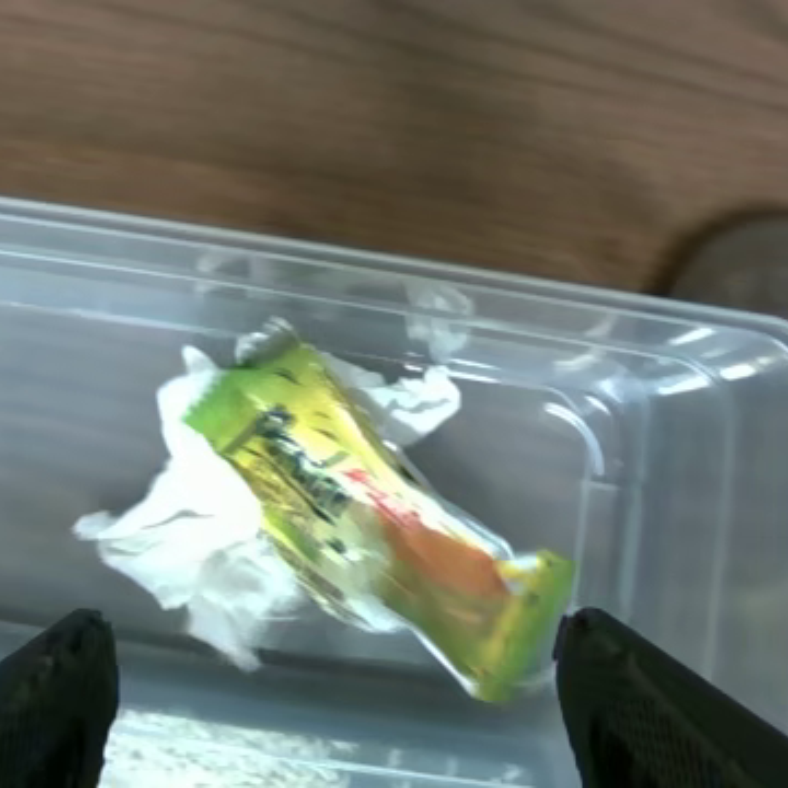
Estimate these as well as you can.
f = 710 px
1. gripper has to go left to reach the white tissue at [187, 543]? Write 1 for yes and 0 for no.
1
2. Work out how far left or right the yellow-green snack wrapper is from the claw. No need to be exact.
17 millimetres to the right, approximately.
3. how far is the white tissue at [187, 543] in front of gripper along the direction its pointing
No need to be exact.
120 millimetres or so.
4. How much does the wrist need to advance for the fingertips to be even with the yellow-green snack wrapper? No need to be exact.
101 millimetres from the fingertips.
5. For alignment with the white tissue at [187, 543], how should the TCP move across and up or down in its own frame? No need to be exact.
You'd move 47 millimetres to the left and 76 millimetres down.
